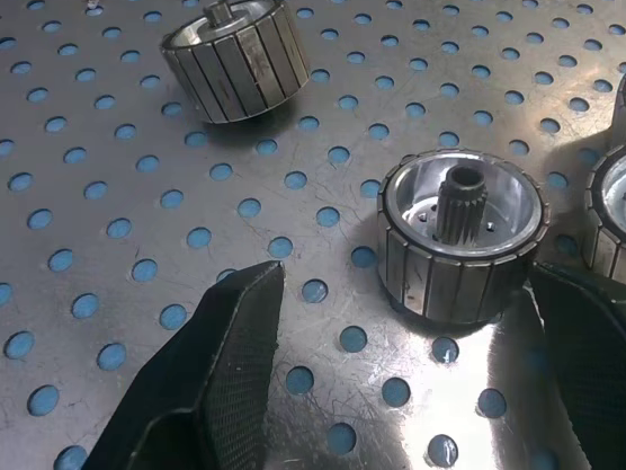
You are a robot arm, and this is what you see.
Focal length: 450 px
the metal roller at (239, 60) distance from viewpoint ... 110 mm
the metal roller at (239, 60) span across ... 34 mm
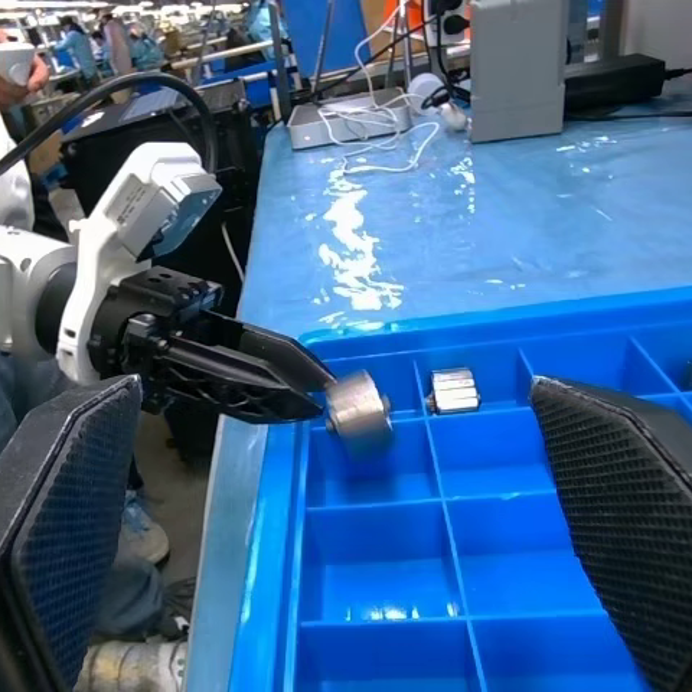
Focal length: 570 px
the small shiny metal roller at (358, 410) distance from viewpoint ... 235 mm
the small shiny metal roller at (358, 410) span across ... 27 mm
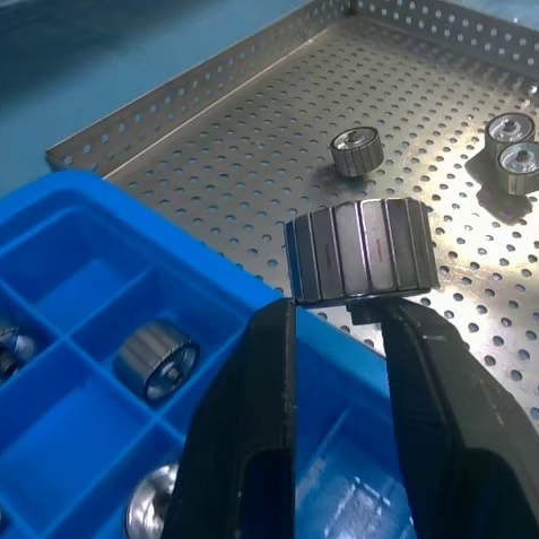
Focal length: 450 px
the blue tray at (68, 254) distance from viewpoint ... 226 mm
